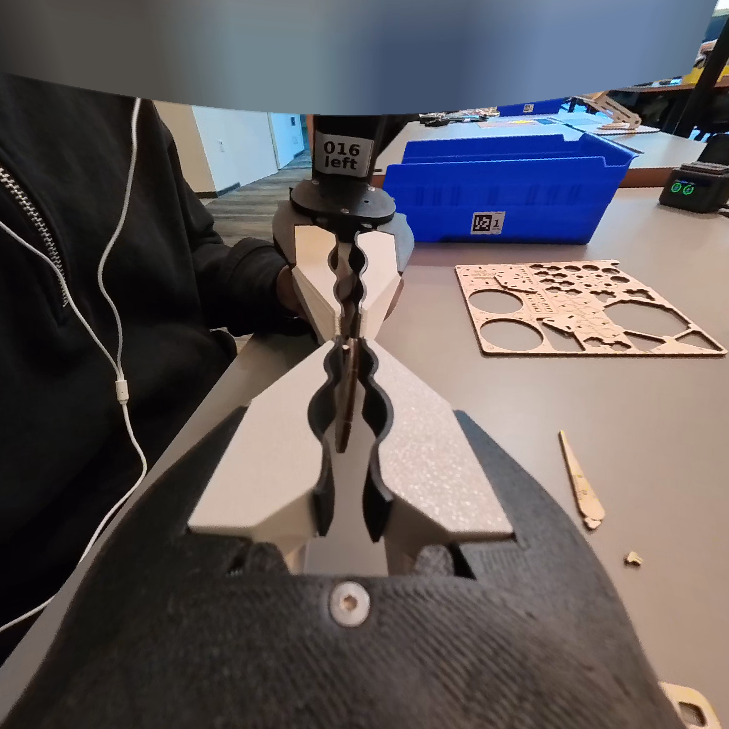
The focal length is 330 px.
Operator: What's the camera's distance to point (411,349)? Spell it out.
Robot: Three hundred four millimetres
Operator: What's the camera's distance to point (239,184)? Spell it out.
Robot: Four thousand one hundred thirty-nine millimetres
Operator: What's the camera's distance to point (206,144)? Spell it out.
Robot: Three thousand four hundred eighty-six millimetres
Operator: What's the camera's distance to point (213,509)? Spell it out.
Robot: Sixty-five millimetres
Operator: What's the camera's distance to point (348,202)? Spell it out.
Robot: Two hundred twenty-nine millimetres
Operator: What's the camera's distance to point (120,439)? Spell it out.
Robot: Two hundred fourteen millimetres
